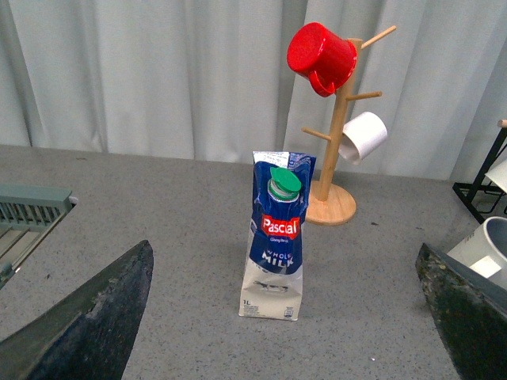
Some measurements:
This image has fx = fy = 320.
Operator: Looking at this frame, should the TCP go left to align with the red mug? Format: JSON
Robot: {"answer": false}
Operator: Teleop check — nudging the hand 20 inches forward, would it still be short of the red mug? Format: JSON
Robot: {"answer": false}
Operator: Which direction along the image's vertical axis must the gripper shift to point at the red mug? Format: JSON
Robot: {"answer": "up"}
